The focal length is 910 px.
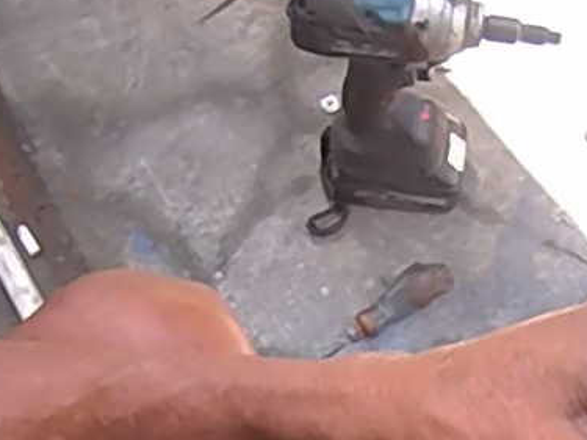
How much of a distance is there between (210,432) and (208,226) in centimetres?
48.9

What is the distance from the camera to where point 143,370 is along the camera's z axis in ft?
1.050

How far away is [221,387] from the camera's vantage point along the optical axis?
30.2 centimetres

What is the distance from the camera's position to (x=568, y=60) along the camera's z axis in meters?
0.804

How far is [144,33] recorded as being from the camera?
874 mm

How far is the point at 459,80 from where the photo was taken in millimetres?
831

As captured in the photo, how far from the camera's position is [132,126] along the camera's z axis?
32.95 inches

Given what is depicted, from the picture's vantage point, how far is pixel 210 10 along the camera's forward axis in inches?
35.01

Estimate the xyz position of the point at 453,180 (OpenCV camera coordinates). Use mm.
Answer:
(132, -32, 734)

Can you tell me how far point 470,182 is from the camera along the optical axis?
0.777 metres

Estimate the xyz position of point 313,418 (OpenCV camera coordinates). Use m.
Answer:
(0.008, 0.061, 0.287)

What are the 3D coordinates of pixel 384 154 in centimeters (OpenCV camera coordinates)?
(7.3, -5.2, 71.1)

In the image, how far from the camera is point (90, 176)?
0.817 m
